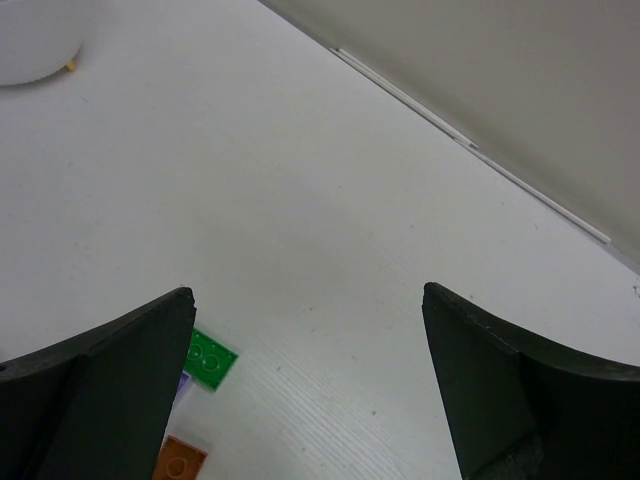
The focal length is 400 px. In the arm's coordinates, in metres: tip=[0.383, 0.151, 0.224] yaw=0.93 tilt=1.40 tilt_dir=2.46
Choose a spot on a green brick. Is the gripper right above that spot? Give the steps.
Green brick: pixel (210, 360)
Where the gripper would land: (263, 387)
Error right in the picture ≈ -0.043 m
Error up in the picture ≈ 0.018 m
Picture right, in the arm's axes = (cos(yaw), sin(yaw)) = (cos(0.93), sin(0.93)) = (0.598, 0.802)
Picture up, in the arm's axes = (-sin(yaw), cos(yaw)) = (-0.802, 0.598)
Move = error right · picture right + error up · picture up = -0.043 · (0.598, 0.802) + 0.018 · (-0.802, 0.598) = (-0.040, -0.024) m
New position = tip + move = (0.383, 0.151) + (-0.040, -0.024) = (0.343, 0.127) m
Length of the move = √((-0.040)² + (-0.024)²) = 0.047 m
Lined up (within 0.02 m)? 0.047 ≥ 0.02, so no
